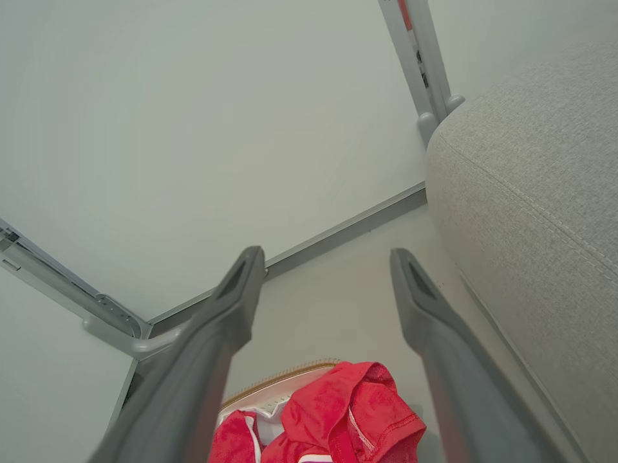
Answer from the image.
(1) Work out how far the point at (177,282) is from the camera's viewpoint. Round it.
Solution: 97 cm.
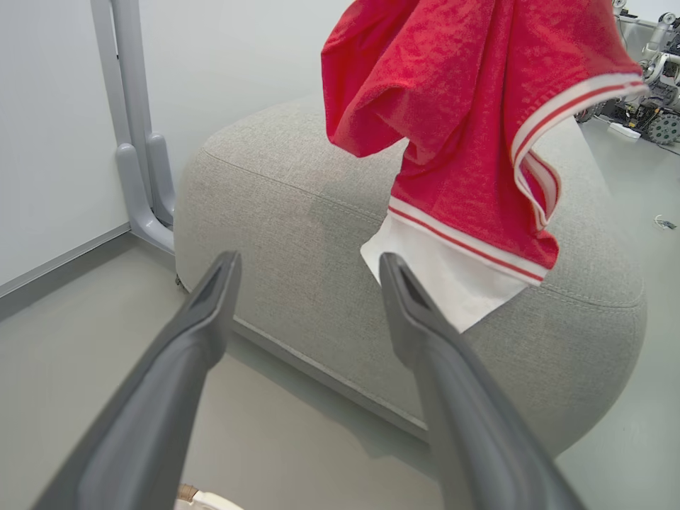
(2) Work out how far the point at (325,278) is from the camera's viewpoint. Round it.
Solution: 40 cm.
